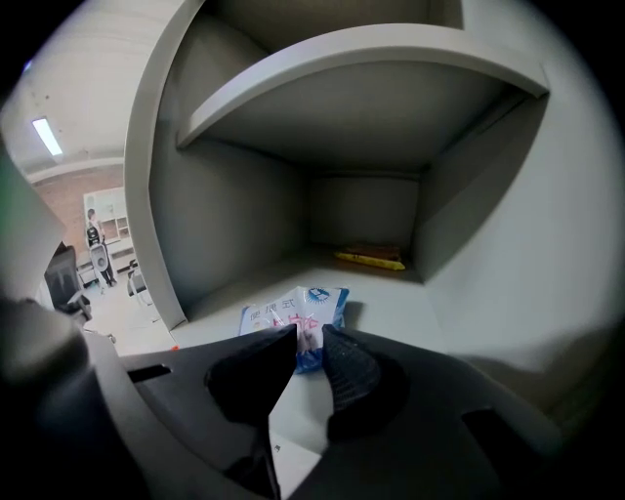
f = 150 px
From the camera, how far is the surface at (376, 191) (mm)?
340 millimeters or so.
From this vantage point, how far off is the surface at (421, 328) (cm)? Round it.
Depth: 13 centimeters.
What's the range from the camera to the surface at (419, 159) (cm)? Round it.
Estimated at 20 centimeters.
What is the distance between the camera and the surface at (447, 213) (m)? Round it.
0.15 meters.
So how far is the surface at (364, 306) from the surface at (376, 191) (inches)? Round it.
About 12 inches apart.
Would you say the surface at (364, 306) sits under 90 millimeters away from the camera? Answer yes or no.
No
